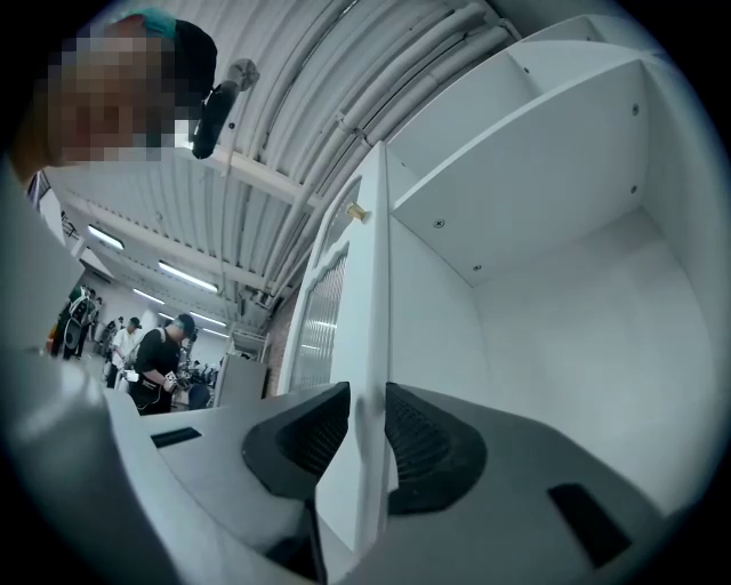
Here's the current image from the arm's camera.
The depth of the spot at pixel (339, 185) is 1021 mm.
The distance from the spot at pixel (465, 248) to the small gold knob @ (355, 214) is 168 mm.
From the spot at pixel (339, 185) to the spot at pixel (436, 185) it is 1089 mm.
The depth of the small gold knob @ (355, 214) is 207 mm.
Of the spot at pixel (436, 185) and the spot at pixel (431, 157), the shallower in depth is the spot at pixel (436, 185).
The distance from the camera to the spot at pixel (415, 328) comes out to 149 mm.
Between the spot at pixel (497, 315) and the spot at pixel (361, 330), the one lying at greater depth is the spot at pixel (497, 315).
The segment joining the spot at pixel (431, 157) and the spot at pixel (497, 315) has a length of 411 mm.
